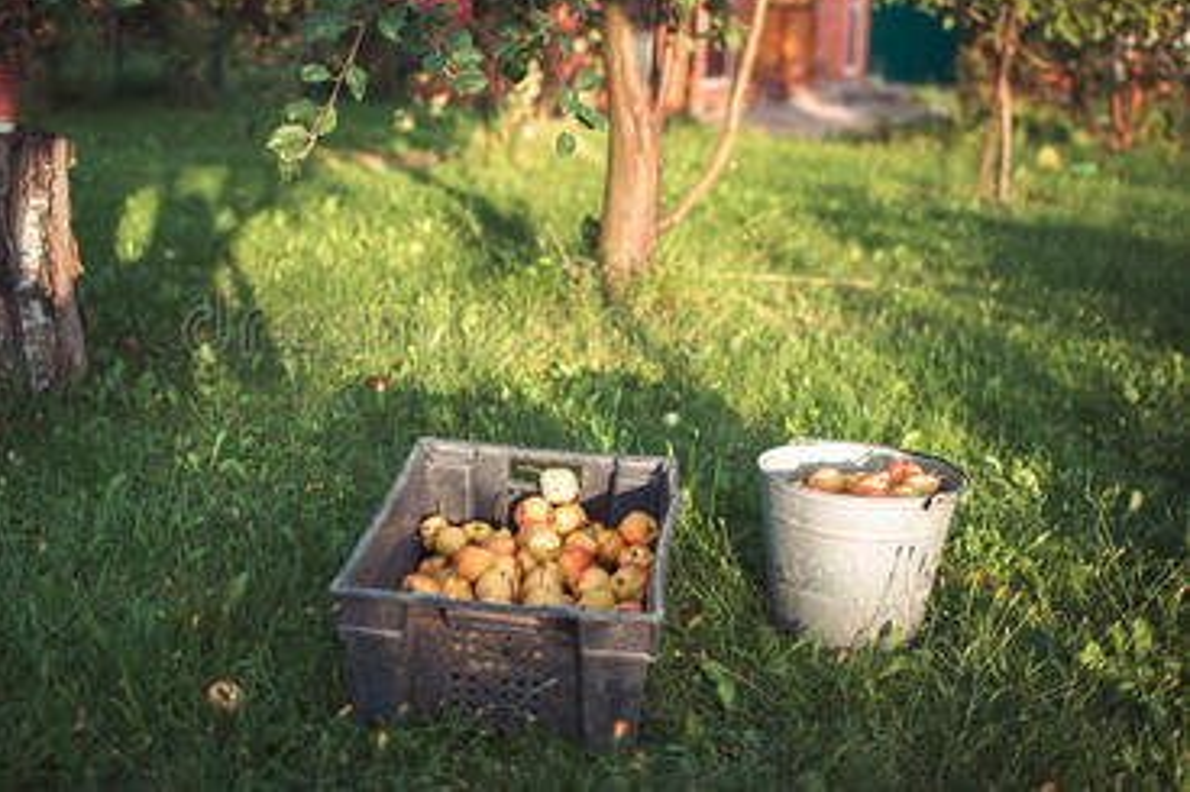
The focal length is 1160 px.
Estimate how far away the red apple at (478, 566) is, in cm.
239.6
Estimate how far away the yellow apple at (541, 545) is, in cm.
250.4
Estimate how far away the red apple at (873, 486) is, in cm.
248.4
